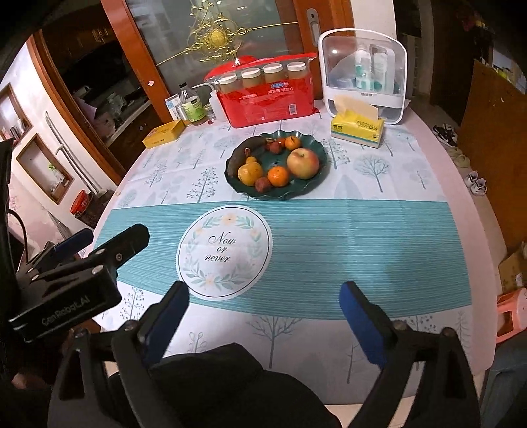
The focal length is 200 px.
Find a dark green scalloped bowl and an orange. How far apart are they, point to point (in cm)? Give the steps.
Dark green scalloped bowl: at (297, 186), depth ≈ 41.1 cm
Orange: at (279, 175), depth ≈ 40.4 cm
Difference across the image ≈ 4.3 cm
Depth difference = 41.1 - 40.4 = 0.7 cm
Total distance = √(difference across the image² + depth difference²) = √(4.3² + 0.7²) = 4.4 cm
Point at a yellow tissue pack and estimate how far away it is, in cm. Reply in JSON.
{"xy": [357, 123], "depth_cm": 42.4}
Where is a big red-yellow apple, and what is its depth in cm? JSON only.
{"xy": [302, 162], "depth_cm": 37.9}
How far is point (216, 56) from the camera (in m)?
0.556
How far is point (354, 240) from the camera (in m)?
0.329
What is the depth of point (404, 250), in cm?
29.3
